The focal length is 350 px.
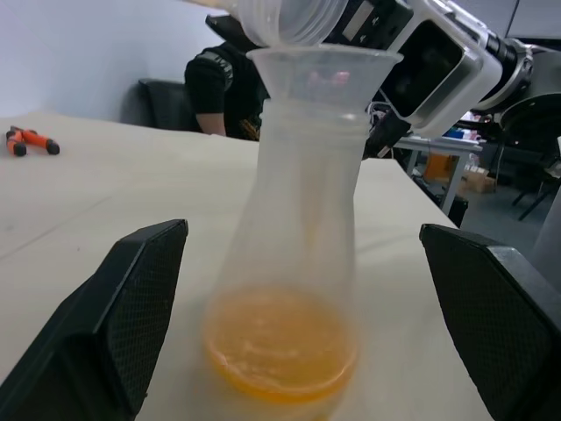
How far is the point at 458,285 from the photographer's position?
0.268 feet

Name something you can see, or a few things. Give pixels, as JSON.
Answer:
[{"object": "orange liquid", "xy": [280, 346]}, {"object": "funnel", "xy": [323, 66]}]

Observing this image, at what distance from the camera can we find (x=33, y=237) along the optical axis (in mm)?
271

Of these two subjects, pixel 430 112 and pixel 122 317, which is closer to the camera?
pixel 122 317

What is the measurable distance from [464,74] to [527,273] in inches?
4.58

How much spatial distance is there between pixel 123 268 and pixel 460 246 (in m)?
0.075

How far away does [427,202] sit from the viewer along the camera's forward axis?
1.643 feet

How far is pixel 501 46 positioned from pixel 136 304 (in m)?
0.292

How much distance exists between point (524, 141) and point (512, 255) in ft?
0.943

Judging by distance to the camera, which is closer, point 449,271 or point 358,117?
point 449,271

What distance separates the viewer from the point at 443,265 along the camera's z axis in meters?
0.090

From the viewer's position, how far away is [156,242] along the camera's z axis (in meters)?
0.078

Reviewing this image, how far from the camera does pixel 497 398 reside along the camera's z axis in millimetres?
68

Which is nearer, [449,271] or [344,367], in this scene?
[449,271]

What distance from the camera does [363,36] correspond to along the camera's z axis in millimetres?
173

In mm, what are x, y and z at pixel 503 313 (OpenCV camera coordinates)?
(43, 20, 66)

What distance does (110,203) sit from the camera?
0.349 metres

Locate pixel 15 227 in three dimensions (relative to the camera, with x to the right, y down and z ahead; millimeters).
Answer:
(-217, 13, 279)
